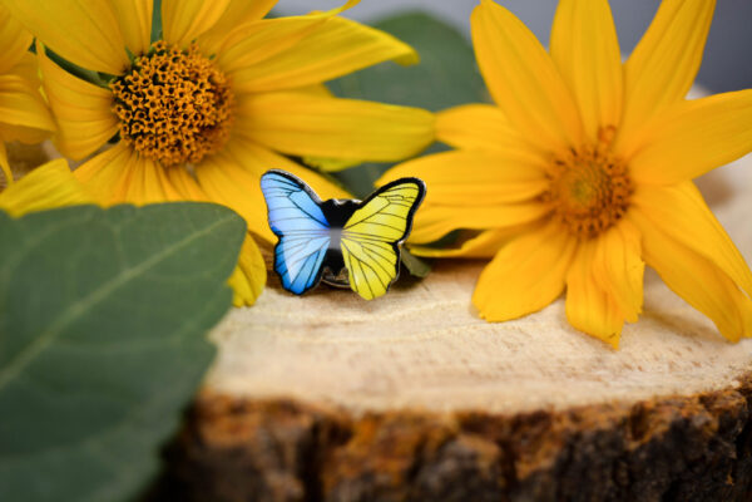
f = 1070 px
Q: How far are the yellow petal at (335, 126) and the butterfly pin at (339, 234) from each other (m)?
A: That's roughly 0.023 m.
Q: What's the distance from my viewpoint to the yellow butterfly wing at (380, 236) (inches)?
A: Looks like 6.5 in.
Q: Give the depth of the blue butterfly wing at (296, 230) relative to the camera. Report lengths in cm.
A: It's 16.8 cm away.
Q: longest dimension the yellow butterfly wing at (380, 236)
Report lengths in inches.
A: Looks like 0.7 in.
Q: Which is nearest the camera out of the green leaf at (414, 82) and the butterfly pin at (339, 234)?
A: Should be the butterfly pin.
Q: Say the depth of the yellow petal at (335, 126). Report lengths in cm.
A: The yellow petal at (335, 126) sits about 18.2 cm away.
